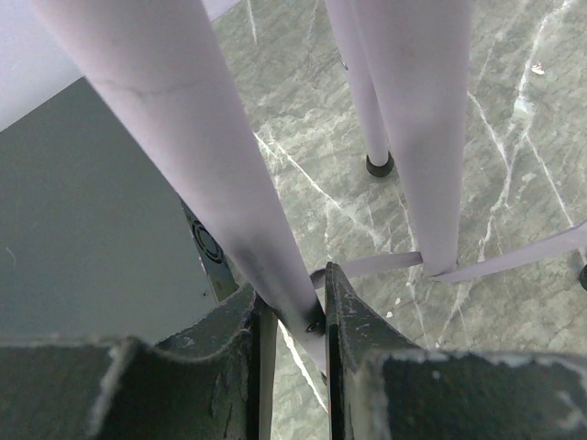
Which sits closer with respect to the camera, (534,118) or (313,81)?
(534,118)

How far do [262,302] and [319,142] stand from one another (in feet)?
0.779

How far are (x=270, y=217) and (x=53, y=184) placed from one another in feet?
1.115

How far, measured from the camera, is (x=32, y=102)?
16.18 inches

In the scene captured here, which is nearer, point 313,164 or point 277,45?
point 313,164

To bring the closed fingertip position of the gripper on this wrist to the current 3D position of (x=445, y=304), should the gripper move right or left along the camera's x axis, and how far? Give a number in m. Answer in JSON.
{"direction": "right", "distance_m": 0.094}

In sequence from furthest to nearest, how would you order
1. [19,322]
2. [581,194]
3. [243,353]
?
[19,322] → [581,194] → [243,353]

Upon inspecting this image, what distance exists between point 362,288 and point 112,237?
0.627 feet

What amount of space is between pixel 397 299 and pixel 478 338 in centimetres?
5.5

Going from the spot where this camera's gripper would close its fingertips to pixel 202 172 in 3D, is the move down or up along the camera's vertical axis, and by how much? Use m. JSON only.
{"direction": "up", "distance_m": 0.026}

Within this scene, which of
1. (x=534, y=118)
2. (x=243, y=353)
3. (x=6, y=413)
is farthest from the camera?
(x=534, y=118)

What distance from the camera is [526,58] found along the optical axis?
0.282 metres

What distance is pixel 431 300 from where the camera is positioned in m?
0.254

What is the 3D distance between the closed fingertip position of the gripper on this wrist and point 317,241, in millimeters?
147

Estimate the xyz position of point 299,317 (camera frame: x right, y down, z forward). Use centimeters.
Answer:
(0.2, 2.7, 11.1)

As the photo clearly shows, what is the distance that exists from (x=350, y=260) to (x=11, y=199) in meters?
0.305

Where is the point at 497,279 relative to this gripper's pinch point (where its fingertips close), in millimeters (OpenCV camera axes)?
(126, 19, 94)

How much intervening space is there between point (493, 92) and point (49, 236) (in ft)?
1.200

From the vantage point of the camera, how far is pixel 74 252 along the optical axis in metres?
0.317

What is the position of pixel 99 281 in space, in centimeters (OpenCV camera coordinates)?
(-14.1, 4.6, 30.0)

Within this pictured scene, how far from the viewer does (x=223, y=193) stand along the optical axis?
0.067 m

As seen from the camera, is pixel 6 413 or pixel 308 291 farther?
pixel 308 291

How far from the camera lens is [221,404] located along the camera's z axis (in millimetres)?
53

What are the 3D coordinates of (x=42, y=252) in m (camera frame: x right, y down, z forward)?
(-0.200, 0.026, 0.329)

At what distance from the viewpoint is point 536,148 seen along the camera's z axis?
0.260m

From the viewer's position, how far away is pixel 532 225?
24.6 centimetres

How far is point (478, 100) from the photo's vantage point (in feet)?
0.938
